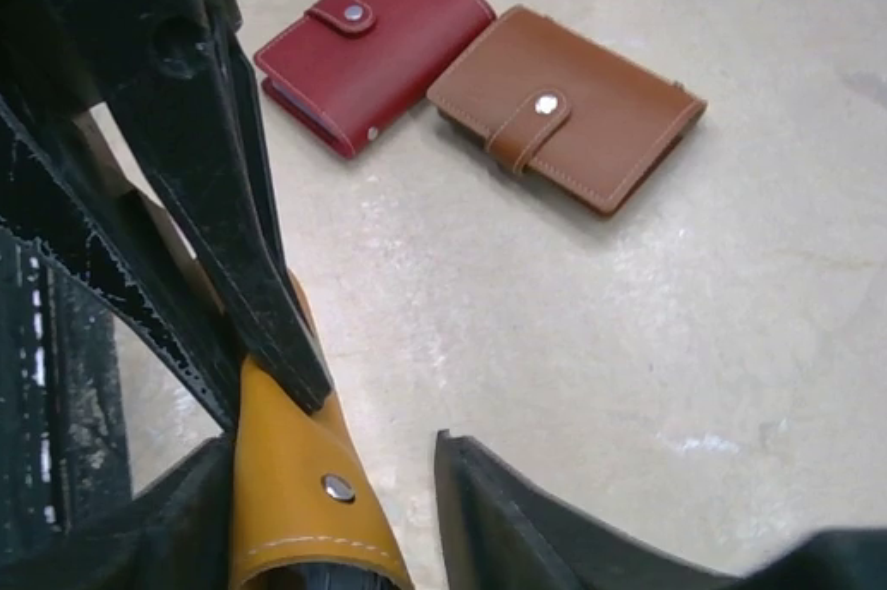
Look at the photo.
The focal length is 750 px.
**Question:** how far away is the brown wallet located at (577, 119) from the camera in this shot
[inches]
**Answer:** 13.2 in

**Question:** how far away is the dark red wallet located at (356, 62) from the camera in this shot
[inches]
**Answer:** 14.5 in

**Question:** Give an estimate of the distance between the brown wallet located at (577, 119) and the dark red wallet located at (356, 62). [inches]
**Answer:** 4.4 in

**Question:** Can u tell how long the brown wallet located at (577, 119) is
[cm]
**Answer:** 10.5 cm

